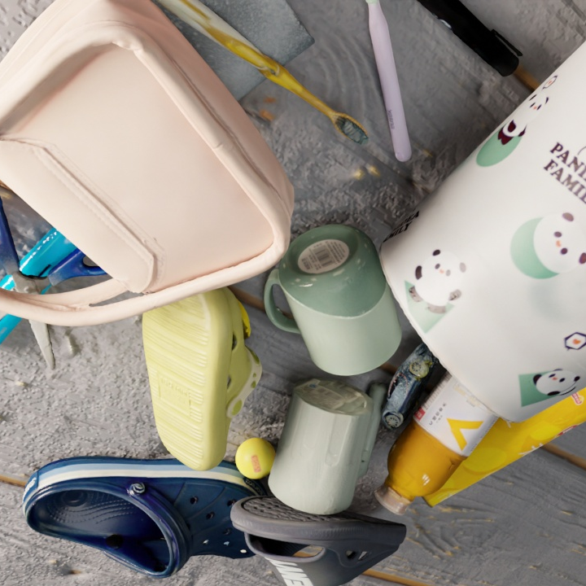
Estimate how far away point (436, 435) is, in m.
0.712
